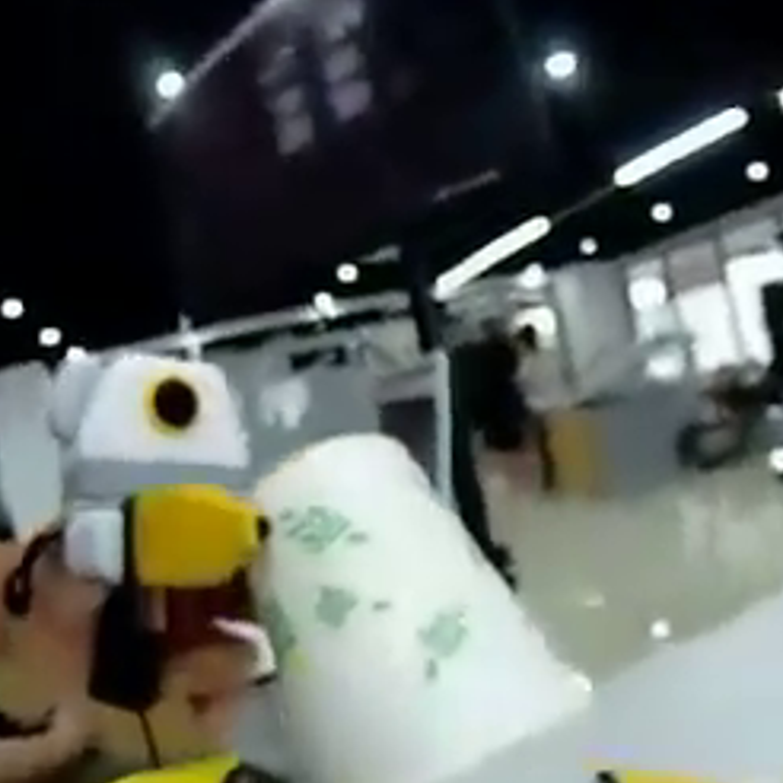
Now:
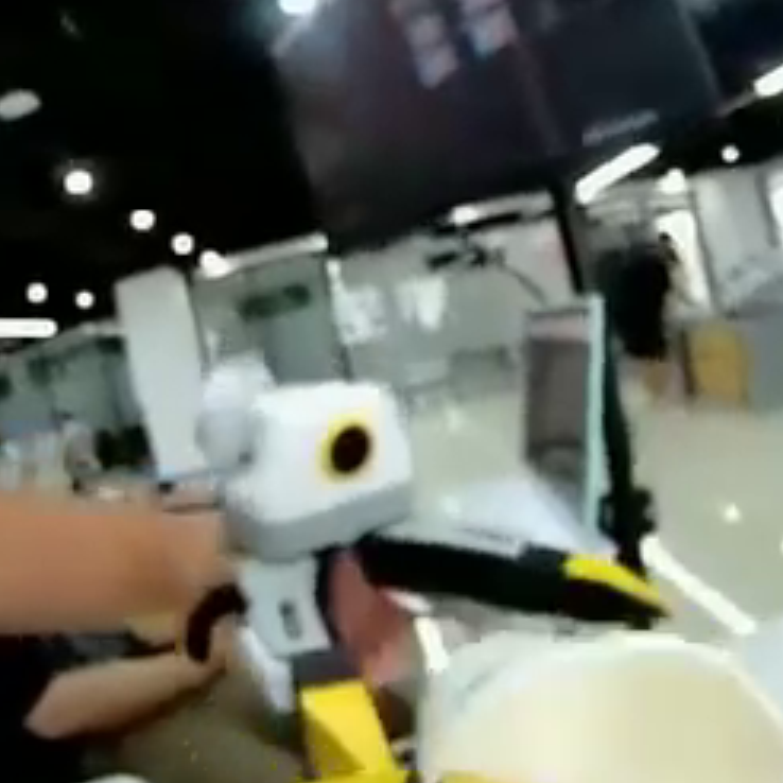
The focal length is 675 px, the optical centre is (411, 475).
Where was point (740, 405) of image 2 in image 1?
[600, 494]
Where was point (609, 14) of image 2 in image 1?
[463, 80]
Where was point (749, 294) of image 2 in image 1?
[607, 382]
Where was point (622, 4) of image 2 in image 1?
[476, 70]
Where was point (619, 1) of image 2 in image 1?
[473, 67]
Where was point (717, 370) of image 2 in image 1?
[577, 460]
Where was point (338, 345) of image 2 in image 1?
hidden
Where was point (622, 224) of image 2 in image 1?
[481, 319]
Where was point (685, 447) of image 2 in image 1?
[547, 534]
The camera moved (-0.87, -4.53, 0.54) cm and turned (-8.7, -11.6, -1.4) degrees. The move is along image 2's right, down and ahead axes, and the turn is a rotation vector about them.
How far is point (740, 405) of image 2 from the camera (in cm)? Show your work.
Match in image 1: (600, 494)
Lens distortion: too large to triangulate
Estimated depth ≈ 474.1 cm
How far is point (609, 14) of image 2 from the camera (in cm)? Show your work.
Match in image 1: (463, 80)
Lens distortion: too large to triangulate
Estimated depth ≈ 43.4 cm
